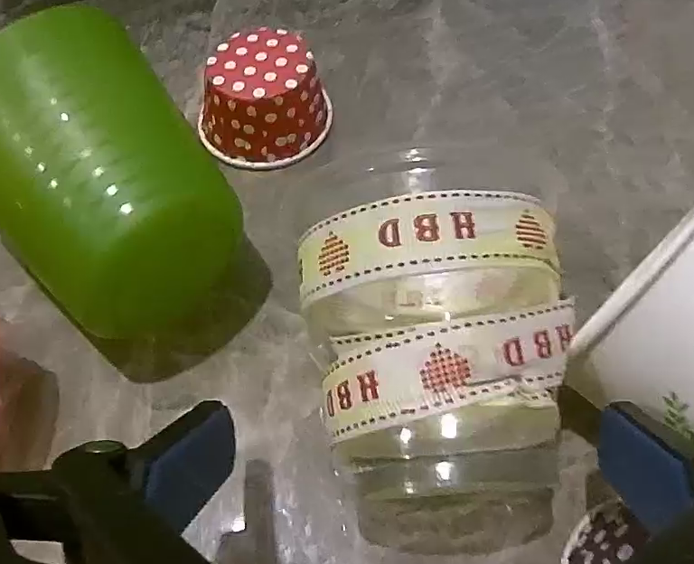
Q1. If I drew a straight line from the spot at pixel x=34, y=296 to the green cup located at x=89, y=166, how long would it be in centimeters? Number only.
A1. 6.9

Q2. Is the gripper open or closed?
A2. It is open.

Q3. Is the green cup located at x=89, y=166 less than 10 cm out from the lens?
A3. No.

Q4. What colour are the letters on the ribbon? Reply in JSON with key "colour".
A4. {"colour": "red"}

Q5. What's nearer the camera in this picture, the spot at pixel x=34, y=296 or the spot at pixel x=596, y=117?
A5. spot at pixel x=34, y=296

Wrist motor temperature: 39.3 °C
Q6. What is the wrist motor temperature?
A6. The wrist motor temperature is 39.3 °C.

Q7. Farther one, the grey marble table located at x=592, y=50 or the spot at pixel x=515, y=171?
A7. grey marble table located at x=592, y=50

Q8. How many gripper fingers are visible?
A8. Two gripper fingers are visible.

